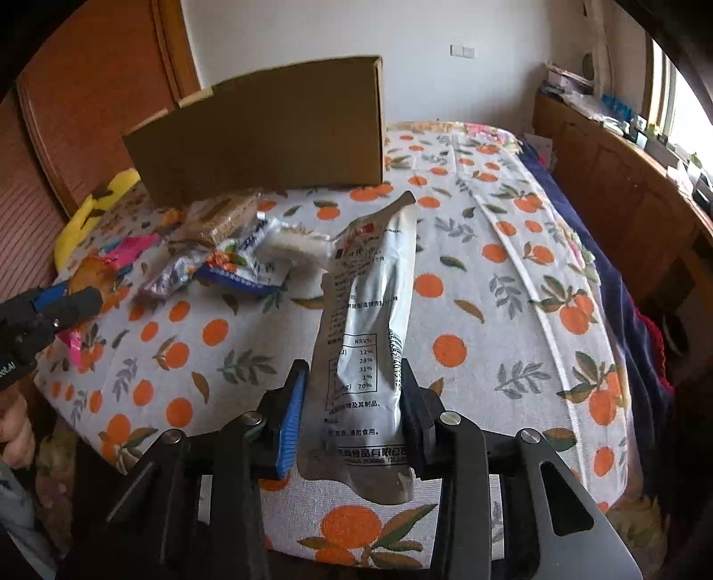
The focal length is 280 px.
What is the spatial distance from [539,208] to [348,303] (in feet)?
0.793

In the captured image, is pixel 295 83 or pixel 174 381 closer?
pixel 174 381

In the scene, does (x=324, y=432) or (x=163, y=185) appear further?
(x=163, y=185)

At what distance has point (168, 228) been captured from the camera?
10.18 inches

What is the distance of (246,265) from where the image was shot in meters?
0.184

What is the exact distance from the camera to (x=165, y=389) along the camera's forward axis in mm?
142

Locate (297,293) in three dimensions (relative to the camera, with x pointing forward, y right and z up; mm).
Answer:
(182, -35, 2)

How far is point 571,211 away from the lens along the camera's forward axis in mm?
617

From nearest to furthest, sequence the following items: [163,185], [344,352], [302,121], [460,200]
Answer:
1. [344,352]
2. [302,121]
3. [460,200]
4. [163,185]

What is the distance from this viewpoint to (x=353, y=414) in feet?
0.272

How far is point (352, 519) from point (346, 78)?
286 millimetres

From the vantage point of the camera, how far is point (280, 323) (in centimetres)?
16.8

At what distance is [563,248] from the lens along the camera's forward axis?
18.5 cm

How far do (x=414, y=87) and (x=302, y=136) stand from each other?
6.119 feet

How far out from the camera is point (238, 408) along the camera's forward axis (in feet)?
0.442

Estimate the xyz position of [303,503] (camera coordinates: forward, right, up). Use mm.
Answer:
(101, -22, -98)

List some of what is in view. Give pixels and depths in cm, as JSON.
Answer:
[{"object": "long silver snack pouch", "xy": [366, 321], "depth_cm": 10.5}]

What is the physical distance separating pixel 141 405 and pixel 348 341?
0.505ft
